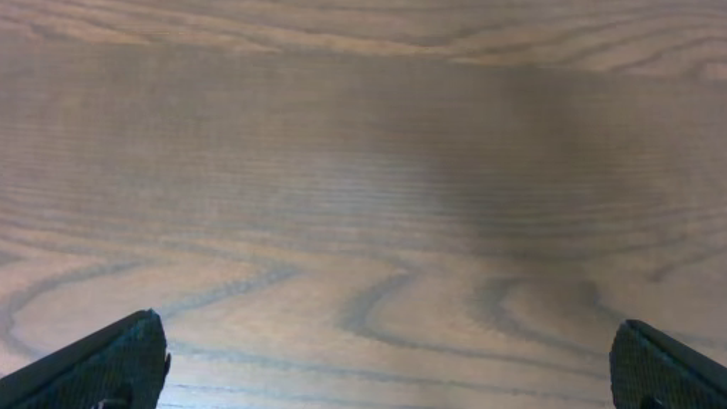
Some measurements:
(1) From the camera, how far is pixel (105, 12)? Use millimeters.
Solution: 389
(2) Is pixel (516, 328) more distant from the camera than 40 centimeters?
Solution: No.
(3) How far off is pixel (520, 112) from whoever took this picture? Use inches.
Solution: 15
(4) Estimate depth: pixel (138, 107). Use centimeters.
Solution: 36
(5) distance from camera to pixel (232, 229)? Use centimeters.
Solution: 34
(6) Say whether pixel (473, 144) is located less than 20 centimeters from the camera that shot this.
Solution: No.
